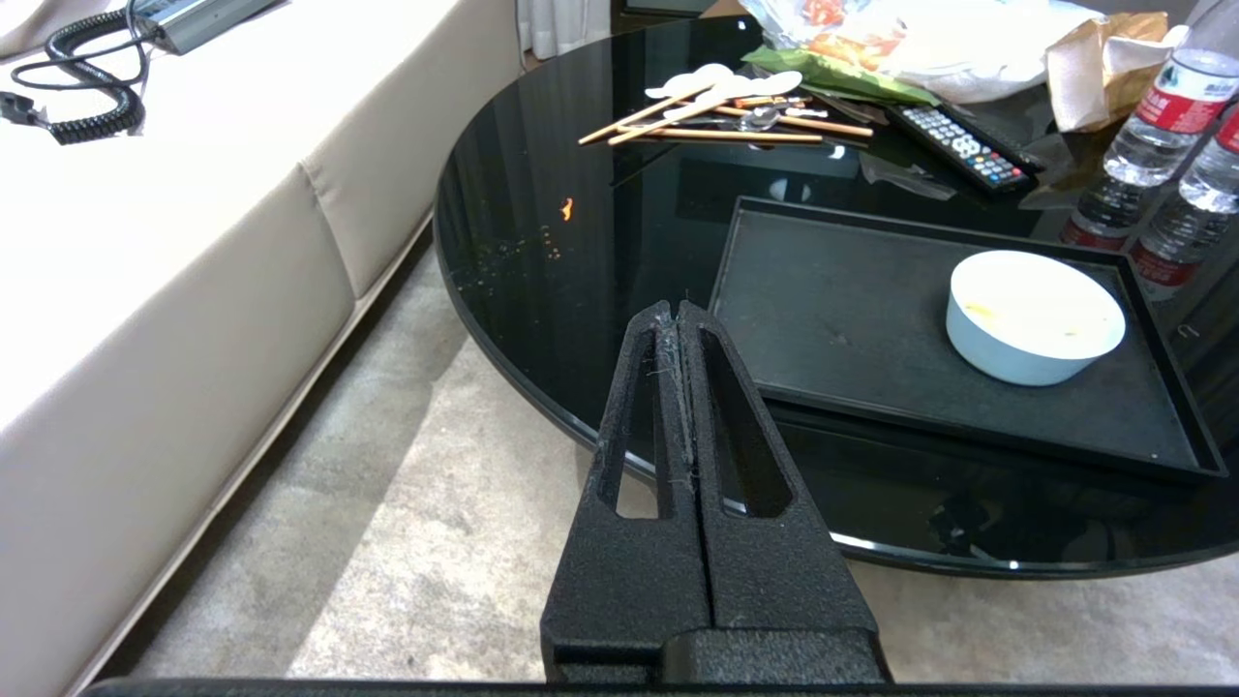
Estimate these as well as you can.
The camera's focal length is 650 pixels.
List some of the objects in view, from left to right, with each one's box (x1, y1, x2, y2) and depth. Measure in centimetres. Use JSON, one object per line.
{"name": "beige sofa", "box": [0, 0, 519, 697], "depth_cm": 67.8}
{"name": "black coiled cable", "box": [45, 10, 145, 144], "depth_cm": 88.3}
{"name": "black rectangular tray", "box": [710, 197, 1227, 480], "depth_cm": 55.5}
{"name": "green food package", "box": [742, 46, 940, 106], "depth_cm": 83.4}
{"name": "black remote control", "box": [890, 106, 1034, 195], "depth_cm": 73.1}
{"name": "light blue bowl", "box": [946, 251, 1126, 386], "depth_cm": 46.6}
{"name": "brown paper bag", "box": [1046, 13, 1183, 132], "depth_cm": 72.9}
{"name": "clear plastic water bottle", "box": [1103, 0, 1239, 187], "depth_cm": 61.2}
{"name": "clear plastic water bottle", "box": [1131, 112, 1239, 302], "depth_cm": 64.1}

